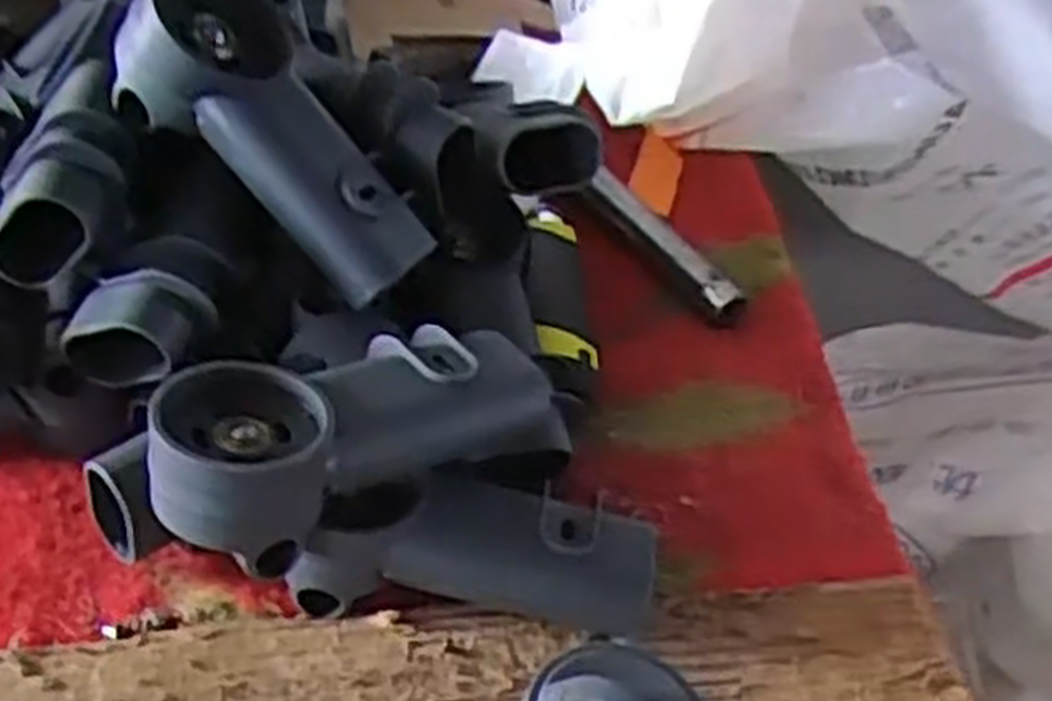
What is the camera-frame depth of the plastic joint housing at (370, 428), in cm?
49.5
